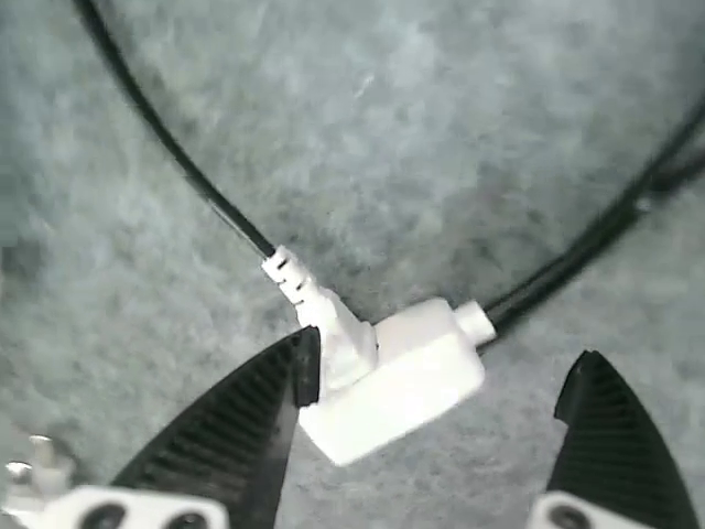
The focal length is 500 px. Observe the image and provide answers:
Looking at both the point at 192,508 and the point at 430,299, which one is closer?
the point at 192,508

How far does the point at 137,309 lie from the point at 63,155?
0.159 feet

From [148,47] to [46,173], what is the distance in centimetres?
4.6

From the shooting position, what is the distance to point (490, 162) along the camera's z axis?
0.13m

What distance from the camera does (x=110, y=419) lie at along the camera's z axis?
17.3 cm

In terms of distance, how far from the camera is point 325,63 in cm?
12.0

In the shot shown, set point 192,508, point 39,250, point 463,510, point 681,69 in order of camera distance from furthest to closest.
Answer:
point 463,510, point 39,250, point 681,69, point 192,508

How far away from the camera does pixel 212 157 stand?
0.13 m

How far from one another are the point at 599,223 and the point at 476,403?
7.1 cm

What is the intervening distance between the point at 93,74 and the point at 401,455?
151mm

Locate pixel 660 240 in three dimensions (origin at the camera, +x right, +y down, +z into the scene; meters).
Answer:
(0.083, -0.007, 0.139)

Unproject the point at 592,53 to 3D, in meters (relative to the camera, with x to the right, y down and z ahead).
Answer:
(0.054, -0.050, 0.118)

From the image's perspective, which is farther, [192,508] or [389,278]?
[389,278]

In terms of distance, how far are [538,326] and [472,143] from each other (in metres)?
0.06

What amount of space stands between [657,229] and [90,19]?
0.15 m

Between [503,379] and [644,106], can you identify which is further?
[503,379]

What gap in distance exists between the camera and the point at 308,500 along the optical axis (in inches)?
7.47

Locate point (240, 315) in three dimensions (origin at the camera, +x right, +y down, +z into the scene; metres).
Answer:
(-0.038, 0.016, 0.153)

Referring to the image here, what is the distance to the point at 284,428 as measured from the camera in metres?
0.10

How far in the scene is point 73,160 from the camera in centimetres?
13.2

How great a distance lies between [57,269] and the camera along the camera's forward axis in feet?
0.48

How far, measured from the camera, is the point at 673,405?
0.17 metres

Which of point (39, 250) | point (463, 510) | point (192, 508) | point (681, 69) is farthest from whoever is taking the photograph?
point (463, 510)
